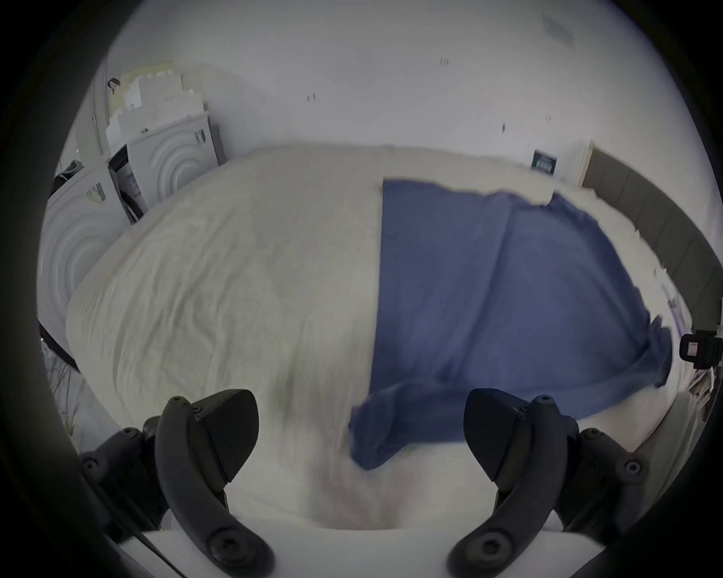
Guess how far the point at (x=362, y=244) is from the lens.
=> approximately 27.8 cm
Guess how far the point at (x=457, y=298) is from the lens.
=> approximately 21.4 cm
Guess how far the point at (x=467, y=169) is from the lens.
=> approximately 55.5 cm
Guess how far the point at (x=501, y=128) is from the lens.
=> approximately 73.0 cm
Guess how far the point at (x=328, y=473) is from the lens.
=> approximately 11.3 cm
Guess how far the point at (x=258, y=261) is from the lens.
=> approximately 26.1 cm
